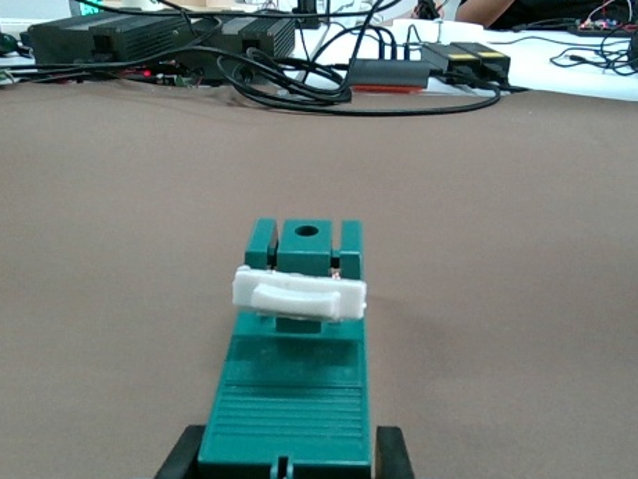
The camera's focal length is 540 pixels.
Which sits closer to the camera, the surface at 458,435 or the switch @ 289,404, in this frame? The switch @ 289,404.
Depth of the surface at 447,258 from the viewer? Roughly 27.3 cm.
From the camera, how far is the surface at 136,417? Roughly 17.9 cm.
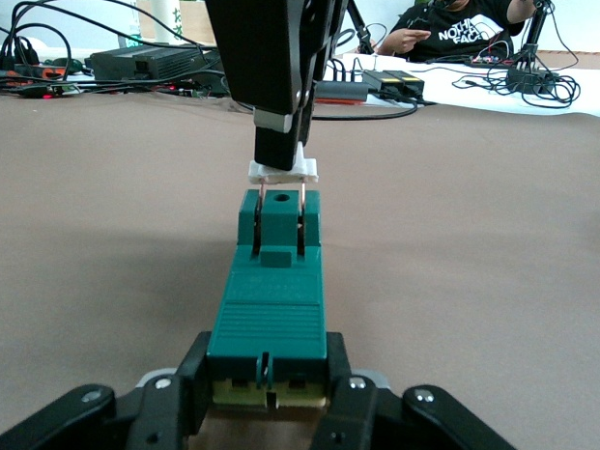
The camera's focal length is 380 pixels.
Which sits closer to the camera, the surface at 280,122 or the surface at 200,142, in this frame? The surface at 280,122.
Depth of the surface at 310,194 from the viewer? Roughly 20.1 cm.
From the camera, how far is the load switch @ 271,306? Roughly 15.1 cm.
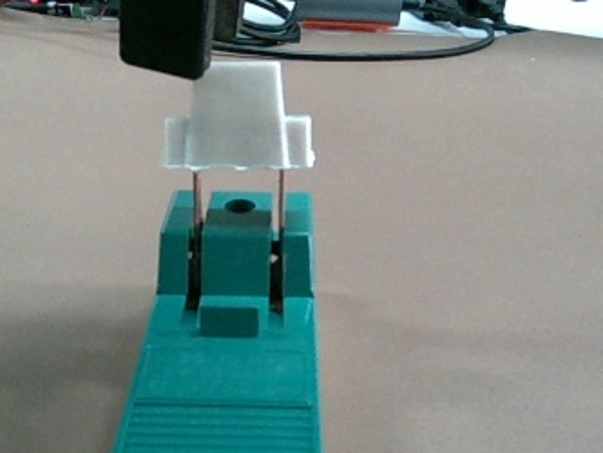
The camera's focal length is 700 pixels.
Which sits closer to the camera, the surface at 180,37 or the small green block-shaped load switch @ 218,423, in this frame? The small green block-shaped load switch @ 218,423.
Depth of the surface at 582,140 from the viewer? Roughly 39.4 cm.
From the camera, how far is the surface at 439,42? Roughly 58.2 cm.
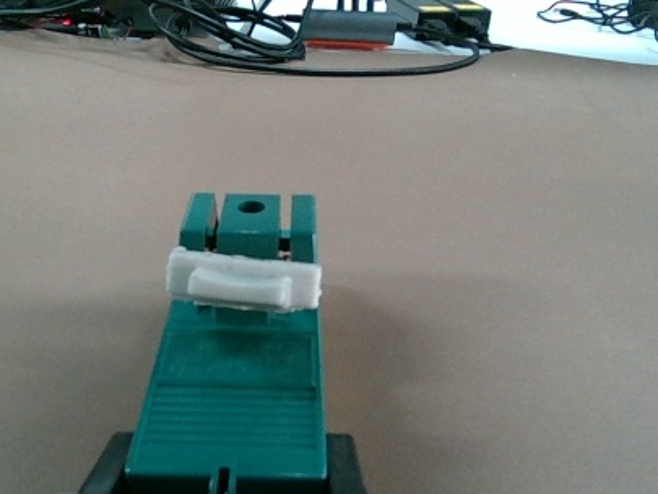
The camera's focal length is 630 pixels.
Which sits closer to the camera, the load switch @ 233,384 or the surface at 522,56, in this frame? The load switch @ 233,384.
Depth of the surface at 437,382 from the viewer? Roughly 20.1 cm.
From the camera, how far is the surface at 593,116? Roughly 45.6 cm.
